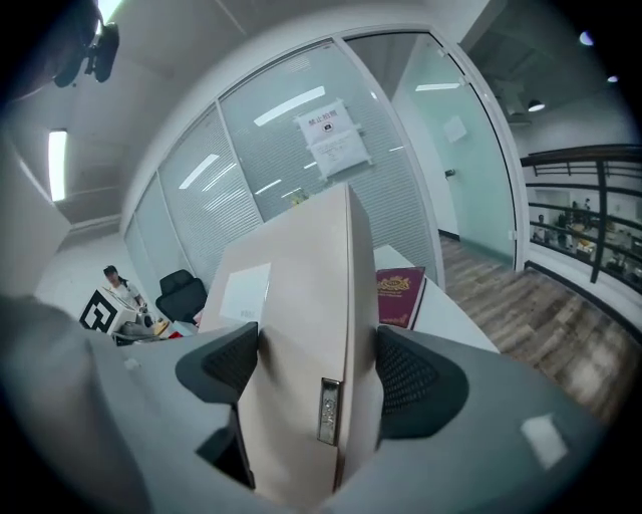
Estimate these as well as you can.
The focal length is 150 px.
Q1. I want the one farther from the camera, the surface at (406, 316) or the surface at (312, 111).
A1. The surface at (312, 111) is deeper.

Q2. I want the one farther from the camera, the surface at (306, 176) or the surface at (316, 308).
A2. The surface at (306, 176) is deeper.

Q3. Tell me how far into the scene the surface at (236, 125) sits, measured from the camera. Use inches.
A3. Depth: 34.4 inches.

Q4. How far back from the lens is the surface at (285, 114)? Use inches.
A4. I'd estimate 31.9 inches.

